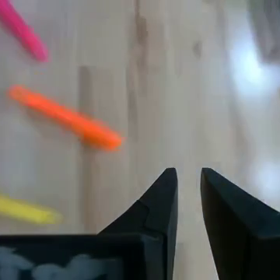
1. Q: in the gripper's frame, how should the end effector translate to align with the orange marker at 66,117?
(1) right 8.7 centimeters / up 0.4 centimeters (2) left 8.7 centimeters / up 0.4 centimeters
(2)
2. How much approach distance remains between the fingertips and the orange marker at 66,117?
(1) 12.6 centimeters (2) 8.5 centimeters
(2)
